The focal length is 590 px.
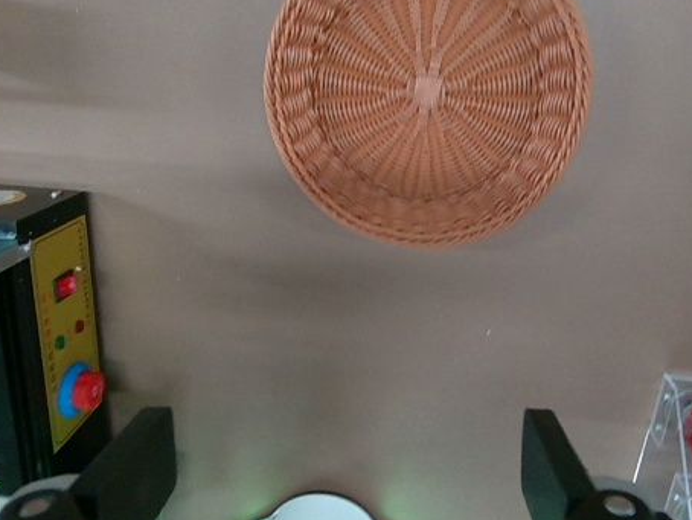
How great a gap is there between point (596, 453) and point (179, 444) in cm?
50.5

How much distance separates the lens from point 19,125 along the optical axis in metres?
0.640

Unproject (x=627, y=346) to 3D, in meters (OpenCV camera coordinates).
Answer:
(0.312, 0.097, 0.636)

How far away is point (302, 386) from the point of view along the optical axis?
2.319ft

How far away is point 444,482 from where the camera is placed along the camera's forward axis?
728 millimetres

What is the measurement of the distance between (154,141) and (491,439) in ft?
1.661

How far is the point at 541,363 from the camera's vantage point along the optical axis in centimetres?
65.7

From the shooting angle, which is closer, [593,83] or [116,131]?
[593,83]

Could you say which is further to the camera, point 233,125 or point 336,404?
point 336,404

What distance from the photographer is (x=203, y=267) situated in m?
0.669

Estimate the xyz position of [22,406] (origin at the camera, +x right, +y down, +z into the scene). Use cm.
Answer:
(-30.6, 13.8, 59.6)

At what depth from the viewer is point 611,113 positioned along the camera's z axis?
1.818 feet

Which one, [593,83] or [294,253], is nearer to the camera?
[593,83]

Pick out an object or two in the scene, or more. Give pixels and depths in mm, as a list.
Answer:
- black control box (51,349): 613 mm

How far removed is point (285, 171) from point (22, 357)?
0.302 meters

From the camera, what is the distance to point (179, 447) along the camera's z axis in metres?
0.759

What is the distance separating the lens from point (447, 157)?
0.577 metres

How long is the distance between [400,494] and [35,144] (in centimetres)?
57.9
